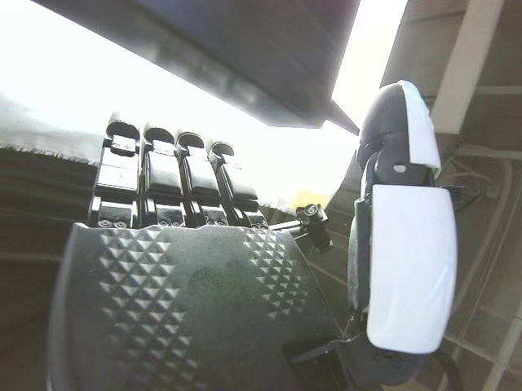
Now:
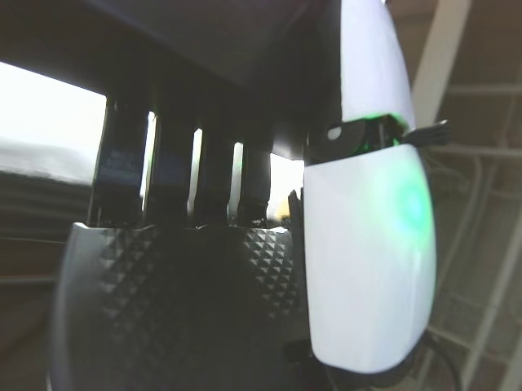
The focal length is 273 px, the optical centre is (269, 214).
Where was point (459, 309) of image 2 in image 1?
[484, 321]
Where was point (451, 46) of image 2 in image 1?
[482, 46]
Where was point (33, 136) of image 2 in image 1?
[72, 126]
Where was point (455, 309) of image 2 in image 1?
[480, 320]
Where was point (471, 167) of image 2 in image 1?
[501, 172]
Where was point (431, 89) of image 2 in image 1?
[459, 91]
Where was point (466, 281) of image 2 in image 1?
[492, 291]
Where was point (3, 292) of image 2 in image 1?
[39, 269]
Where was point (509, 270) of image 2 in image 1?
out of view
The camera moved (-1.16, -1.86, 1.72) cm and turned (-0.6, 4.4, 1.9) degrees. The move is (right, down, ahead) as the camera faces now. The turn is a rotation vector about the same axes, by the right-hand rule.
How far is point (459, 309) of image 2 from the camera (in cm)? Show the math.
Same point in image 1: (484, 321)
Lens distortion: too large to triangulate
Depth ~ 199.2 cm
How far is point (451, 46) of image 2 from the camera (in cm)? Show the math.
Same point in image 1: (482, 46)
Lens distortion: too large to triangulate
Depth ~ 179.7 cm
